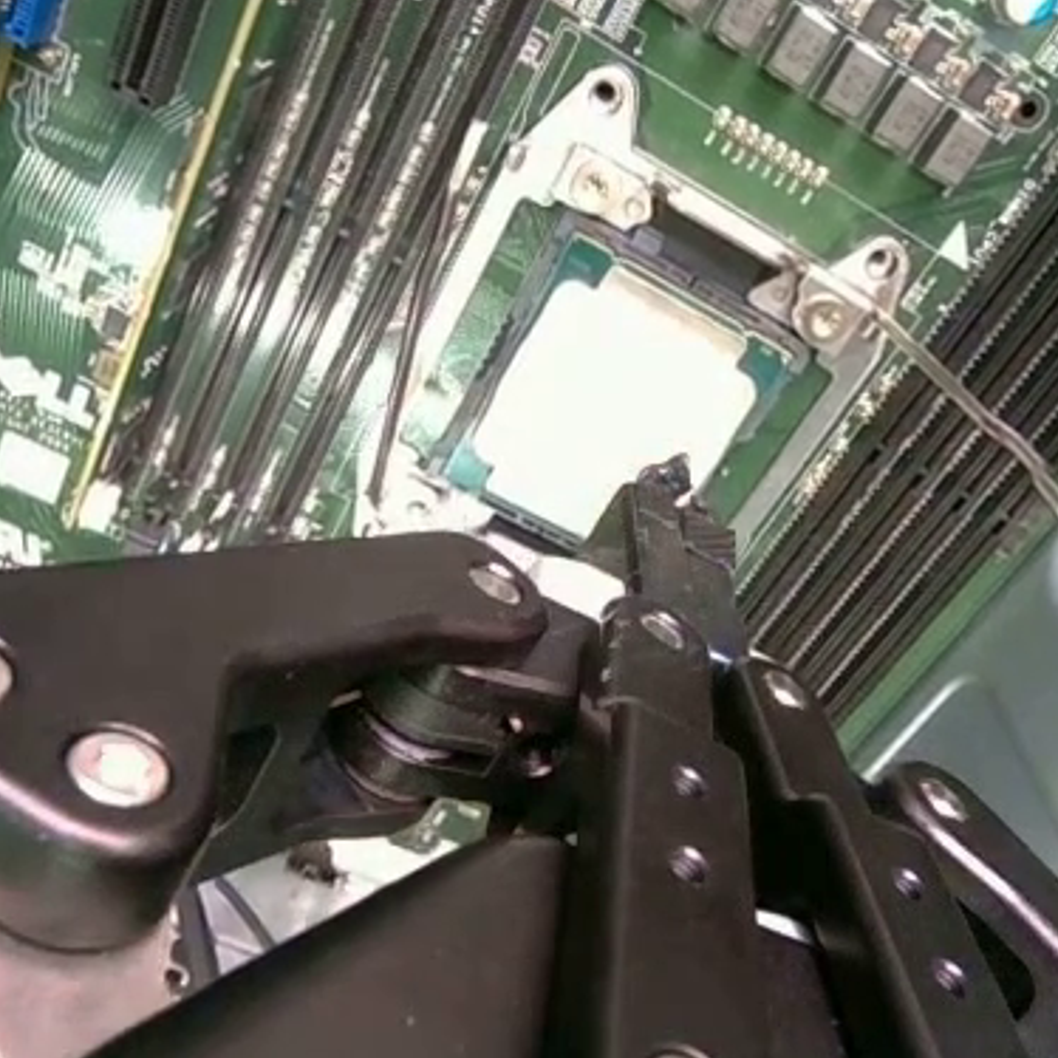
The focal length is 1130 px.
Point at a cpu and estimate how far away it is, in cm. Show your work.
Location: (603, 397)
Edge pixels: (551, 522), (680, 300)
Size in pixels = √((680 − 551)² + (522 − 300)²) = 257 px
True size ≈ 4.9 cm
Distance from the camera = focal length × true size / size in pixels = 1130 × 4.9 / 257 = 21.5 cm
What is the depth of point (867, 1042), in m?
0.084
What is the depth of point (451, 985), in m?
0.073
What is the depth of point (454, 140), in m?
0.187
